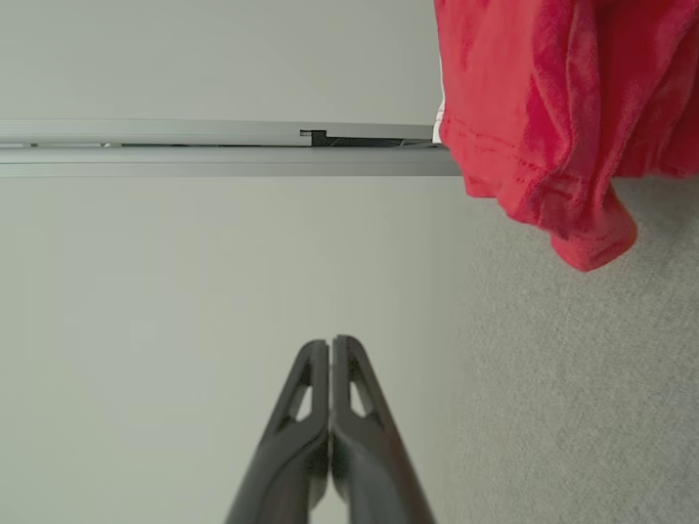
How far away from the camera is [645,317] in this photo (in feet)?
0.718

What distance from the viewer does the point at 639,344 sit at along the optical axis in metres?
0.224

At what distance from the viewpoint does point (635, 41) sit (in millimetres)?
160

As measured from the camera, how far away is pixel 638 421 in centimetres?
22.4

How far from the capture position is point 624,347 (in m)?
0.235

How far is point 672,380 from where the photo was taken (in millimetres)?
202

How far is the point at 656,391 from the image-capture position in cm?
21.3

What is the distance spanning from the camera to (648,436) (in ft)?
0.712
